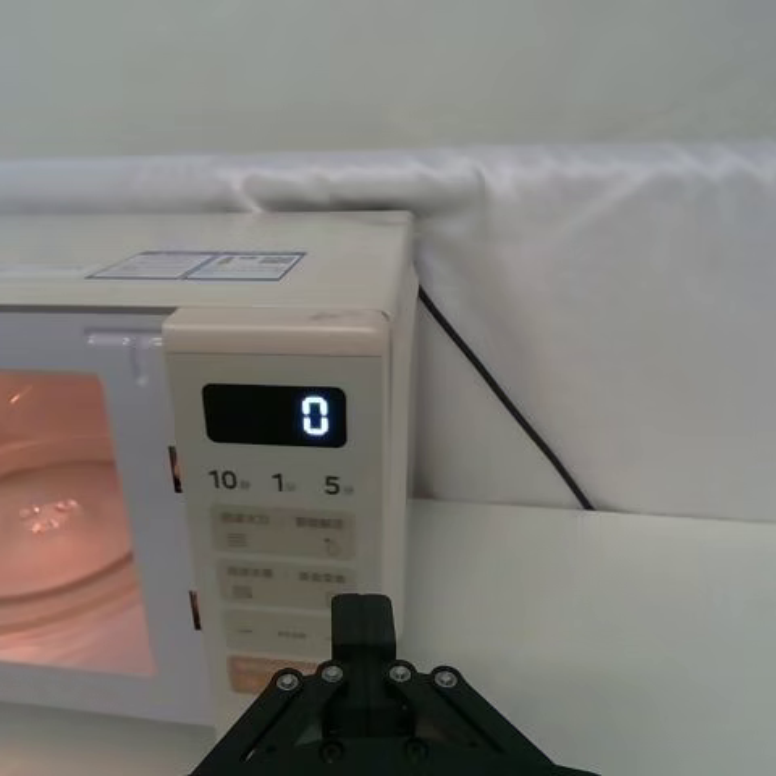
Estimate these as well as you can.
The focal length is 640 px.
the depth at the display at (299, 416)? Use a full sentence.

The display at (299, 416) lies at roughly 22.9 centimetres from the camera.

Please tell me how long the display at (299, 416) is. Use a full sentence.

The longest side of the display at (299, 416) is approximately 5.2 centimetres.

